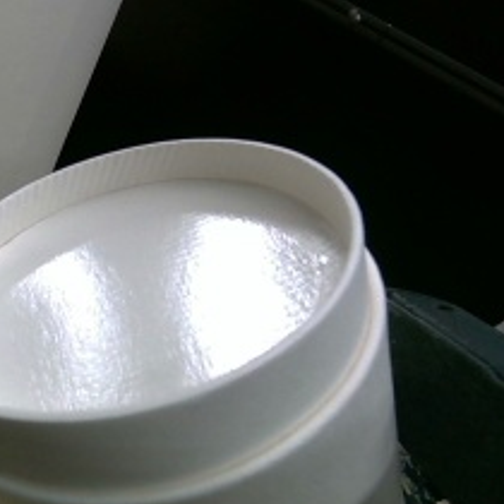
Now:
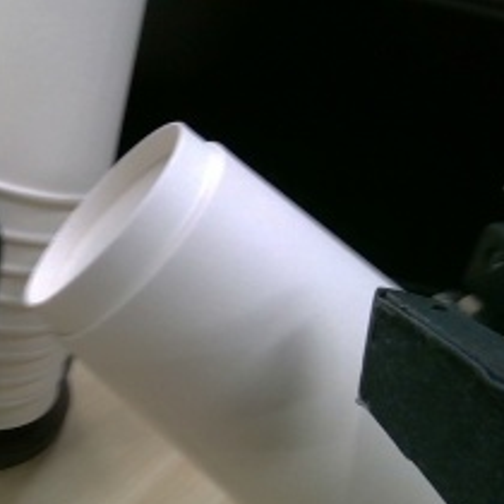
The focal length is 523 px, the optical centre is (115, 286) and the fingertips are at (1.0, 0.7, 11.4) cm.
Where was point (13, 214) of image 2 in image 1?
out of view
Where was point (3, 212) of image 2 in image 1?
out of view
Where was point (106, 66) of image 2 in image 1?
[60, 59]
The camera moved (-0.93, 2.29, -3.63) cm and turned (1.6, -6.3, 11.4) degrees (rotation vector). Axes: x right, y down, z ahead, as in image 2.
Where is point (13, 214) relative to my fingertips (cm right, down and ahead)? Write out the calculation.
In image 1: out of view, so can't triangulate
Estimated depth ≈ 19.3 cm
Right of the camera = (x − centre x) × depth ÷ focal length = (13 − 115) × 19.3 ÷ 523 = -3.8 cm
Down from the camera = (y − centre y) × depth ÷ focal length = (214 − 286) × 19.3 ÷ 523 = -2.7 cm
Offset = (right, down, depth) − fingertips = (-3.8, -2.7, 19.3) − (1.0, 0.7, 11.4) = (-4.8, -3.4, 7.9) cm
Between the fingers? no
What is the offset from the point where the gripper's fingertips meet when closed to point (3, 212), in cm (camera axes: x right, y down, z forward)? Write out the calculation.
In image 1: out of view, so can't triangulate
Estimated depth ≈ 19.1 cm
Right of the camera = (x − centre x) × depth ÷ focal length = (3 − 115) × 19.1 ÷ 523 = -4.1 cm
Down from the camera = (y − centre y) × depth ÷ focal length = (212 − 286) × 19.1 ÷ 523 = -2.7 cm
Offset = (right, down, depth) − fingertips = (-4.1, -2.7, 19.1) − (1.0, 0.7, 11.4) = (-5.1, -3.4, 7.7) cm
Between the fingers? no
